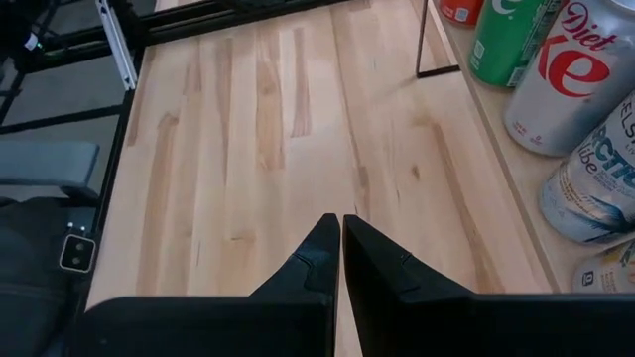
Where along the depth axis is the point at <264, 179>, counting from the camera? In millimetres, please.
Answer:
I'd say 451 mm.
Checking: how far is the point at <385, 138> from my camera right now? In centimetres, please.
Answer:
I'd estimate 44.4 cm.
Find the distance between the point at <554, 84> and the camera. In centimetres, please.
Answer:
About 18.9 cm from the camera.
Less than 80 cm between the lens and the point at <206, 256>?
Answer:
yes
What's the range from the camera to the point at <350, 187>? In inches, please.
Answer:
16.6 in or so.
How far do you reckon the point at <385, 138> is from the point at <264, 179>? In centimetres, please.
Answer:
Looks like 17.8 cm.
